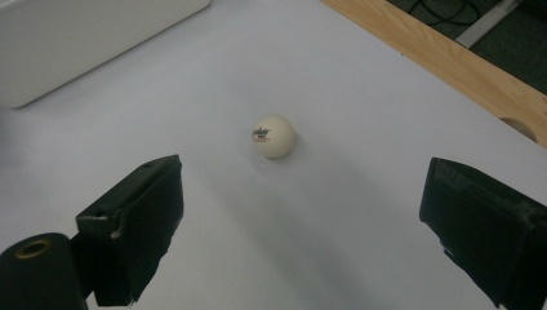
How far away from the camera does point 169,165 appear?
0.081m

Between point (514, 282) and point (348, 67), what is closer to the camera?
point (514, 282)

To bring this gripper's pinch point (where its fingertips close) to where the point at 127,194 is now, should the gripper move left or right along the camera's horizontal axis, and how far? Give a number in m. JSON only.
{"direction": "left", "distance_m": 0.043}

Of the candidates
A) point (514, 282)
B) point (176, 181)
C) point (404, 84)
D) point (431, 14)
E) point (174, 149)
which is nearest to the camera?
point (514, 282)

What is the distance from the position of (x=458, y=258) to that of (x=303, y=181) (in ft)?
0.626

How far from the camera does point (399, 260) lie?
0.238 metres

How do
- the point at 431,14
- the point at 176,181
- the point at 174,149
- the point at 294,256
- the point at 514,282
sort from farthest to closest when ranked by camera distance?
the point at 431,14 > the point at 174,149 > the point at 294,256 > the point at 176,181 > the point at 514,282

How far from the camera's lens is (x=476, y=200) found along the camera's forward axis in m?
0.069

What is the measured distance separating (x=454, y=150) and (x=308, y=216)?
0.554 feet

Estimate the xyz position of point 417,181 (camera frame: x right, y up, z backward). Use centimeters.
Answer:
(13.9, -2.6, -27.0)

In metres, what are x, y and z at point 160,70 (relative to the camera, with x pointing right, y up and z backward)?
(-0.128, 0.096, -0.319)

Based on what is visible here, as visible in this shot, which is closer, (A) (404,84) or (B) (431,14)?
(A) (404,84)

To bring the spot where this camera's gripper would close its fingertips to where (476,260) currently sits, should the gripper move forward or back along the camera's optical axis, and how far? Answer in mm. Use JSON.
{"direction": "back", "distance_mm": 42}

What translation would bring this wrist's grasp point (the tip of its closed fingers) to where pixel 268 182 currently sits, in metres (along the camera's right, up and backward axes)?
(-0.013, -0.020, -0.152)

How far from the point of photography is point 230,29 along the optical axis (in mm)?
351

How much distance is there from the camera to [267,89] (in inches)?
12.25

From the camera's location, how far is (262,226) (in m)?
0.246

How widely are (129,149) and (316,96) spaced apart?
201mm

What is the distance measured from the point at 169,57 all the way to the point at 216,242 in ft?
0.722

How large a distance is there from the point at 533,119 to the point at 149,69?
452mm

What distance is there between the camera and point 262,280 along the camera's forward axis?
0.228 meters

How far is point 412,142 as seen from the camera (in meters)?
0.289

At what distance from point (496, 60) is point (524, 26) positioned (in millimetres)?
300

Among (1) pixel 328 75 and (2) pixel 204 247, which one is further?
(1) pixel 328 75

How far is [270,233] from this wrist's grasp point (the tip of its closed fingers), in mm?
146

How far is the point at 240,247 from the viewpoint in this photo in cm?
23.8

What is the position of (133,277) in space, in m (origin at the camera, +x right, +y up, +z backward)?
(-0.032, -0.028, -0.064)
